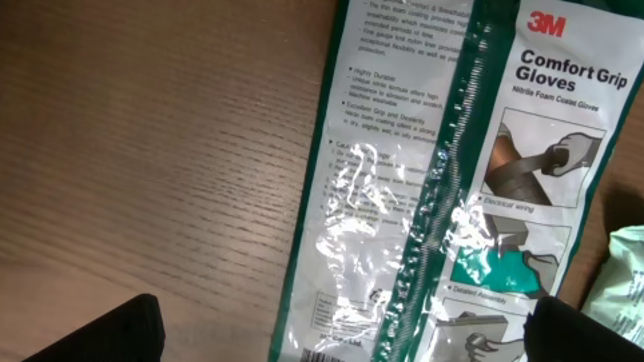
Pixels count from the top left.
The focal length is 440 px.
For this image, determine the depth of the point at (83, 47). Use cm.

~20.5 centimeters

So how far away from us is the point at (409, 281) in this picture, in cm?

~20.8 centimeters

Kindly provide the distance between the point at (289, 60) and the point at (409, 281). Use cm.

~11.8 centimeters

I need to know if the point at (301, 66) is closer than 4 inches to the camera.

no

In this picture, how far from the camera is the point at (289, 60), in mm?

~198 millimeters

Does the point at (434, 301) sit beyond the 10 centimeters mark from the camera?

yes

